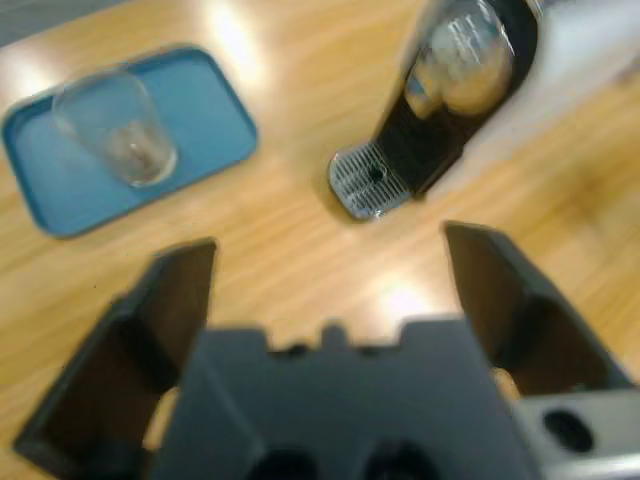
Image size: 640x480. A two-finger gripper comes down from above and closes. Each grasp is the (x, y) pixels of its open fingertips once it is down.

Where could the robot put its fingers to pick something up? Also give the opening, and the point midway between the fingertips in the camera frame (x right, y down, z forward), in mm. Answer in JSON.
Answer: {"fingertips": [[76, 155], [162, 106]], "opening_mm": 90, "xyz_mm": [-195, -122, 278]}

